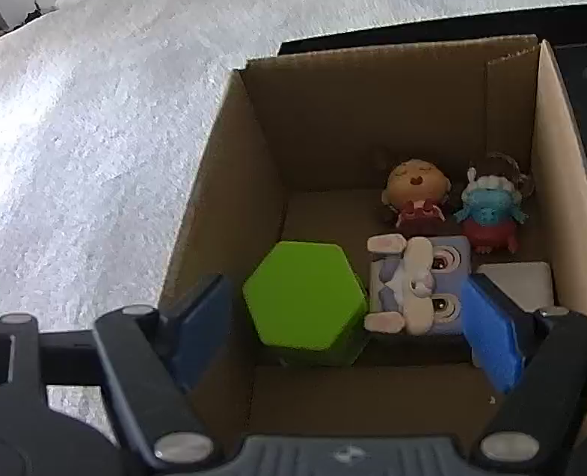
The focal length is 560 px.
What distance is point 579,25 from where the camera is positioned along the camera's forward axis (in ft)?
1.044

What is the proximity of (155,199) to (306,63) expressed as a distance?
163 mm

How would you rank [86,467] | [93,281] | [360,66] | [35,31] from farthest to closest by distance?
[35,31]
[93,281]
[360,66]
[86,467]

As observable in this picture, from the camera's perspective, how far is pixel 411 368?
0.238 meters

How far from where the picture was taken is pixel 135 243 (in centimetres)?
34.3

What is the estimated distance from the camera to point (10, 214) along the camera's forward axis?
15.75 inches

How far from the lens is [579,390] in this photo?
0.239 ft

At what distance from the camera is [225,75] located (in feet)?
1.422

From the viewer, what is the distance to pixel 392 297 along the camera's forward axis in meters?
0.223

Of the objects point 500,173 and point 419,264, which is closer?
point 419,264

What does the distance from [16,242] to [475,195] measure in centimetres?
31.6

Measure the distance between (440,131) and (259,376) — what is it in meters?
0.147

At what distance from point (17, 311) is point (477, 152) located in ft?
0.982

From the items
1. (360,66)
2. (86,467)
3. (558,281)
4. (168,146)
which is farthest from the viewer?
(168,146)

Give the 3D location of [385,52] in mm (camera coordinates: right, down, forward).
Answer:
(41, -82, 235)

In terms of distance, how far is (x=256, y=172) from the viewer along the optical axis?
27.1 cm

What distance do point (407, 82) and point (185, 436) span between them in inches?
8.34

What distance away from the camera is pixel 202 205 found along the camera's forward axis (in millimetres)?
215

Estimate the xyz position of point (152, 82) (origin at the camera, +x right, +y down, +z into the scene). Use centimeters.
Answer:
(-12.2, -12.9, 45.2)

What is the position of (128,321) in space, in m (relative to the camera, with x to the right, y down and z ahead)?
(-0.031, 0.016, 0.100)

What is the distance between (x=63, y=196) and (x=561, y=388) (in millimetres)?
388

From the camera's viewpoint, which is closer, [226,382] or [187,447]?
[187,447]

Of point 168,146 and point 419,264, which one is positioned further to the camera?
point 168,146
